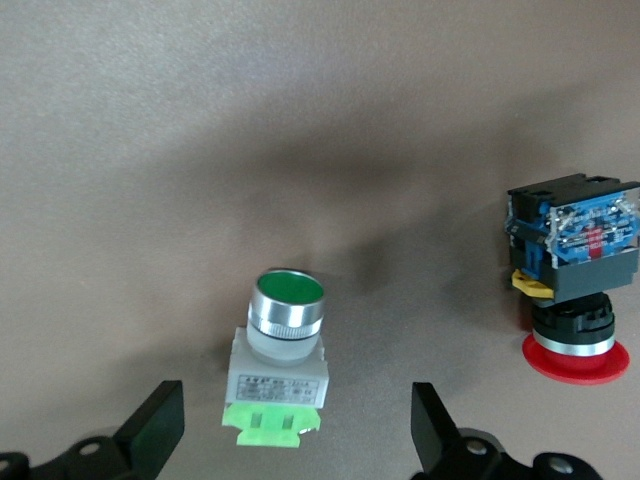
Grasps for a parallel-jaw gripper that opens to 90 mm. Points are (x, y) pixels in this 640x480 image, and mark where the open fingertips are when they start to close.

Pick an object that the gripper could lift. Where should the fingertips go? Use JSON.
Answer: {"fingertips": [[204, 337], [348, 344]]}

